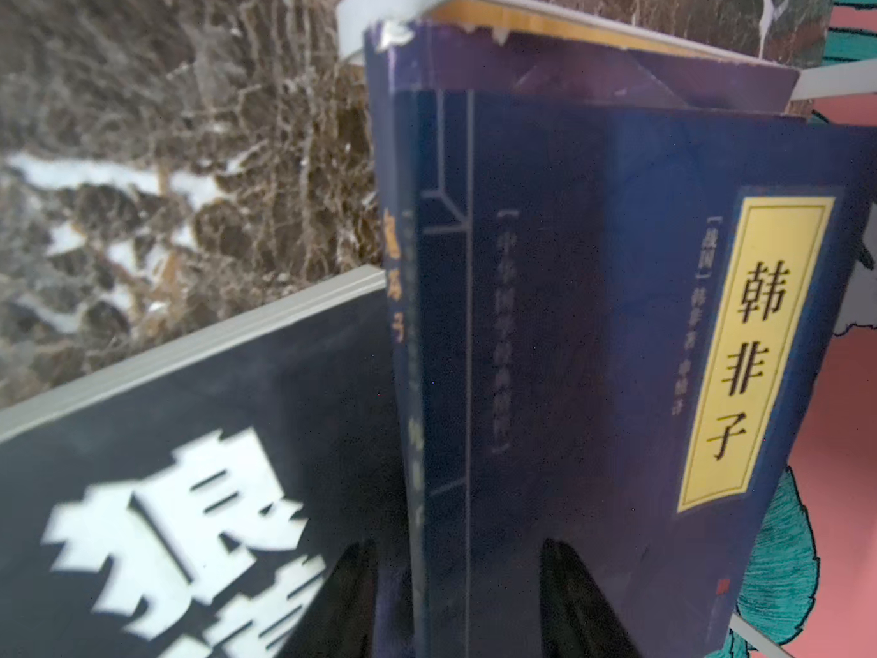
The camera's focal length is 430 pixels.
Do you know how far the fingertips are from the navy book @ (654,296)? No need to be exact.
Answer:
around 74mm
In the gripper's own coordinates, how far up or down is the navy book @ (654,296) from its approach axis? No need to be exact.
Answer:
up by 47mm
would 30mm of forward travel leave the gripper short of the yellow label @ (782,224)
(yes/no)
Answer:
yes
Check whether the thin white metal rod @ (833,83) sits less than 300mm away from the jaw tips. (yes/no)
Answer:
yes
